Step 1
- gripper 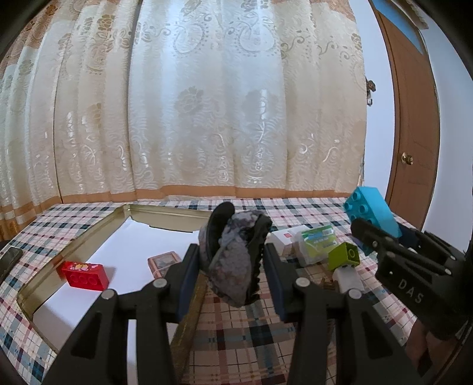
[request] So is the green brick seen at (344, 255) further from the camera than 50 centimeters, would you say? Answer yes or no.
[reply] No
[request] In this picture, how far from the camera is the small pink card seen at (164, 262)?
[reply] 21.7 centimeters
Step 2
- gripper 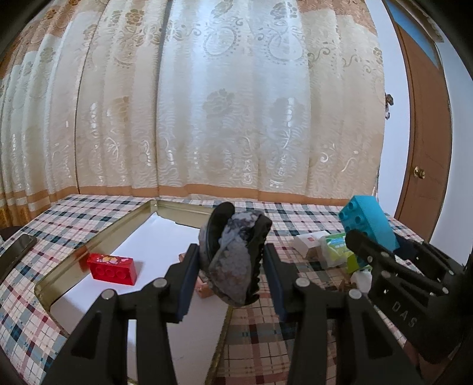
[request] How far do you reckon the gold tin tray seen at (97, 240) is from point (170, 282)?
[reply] 20.4 centimeters
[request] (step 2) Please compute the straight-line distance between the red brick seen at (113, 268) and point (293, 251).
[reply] 28.5 centimeters
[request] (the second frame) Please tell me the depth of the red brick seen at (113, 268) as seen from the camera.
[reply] 17.5 centimeters
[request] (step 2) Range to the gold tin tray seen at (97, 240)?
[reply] 20.0 centimeters
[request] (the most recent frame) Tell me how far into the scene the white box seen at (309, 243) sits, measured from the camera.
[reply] 28.2 centimeters
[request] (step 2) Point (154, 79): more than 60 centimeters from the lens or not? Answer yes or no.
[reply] No
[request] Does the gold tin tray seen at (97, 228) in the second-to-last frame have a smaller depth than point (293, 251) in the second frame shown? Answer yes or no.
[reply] Yes
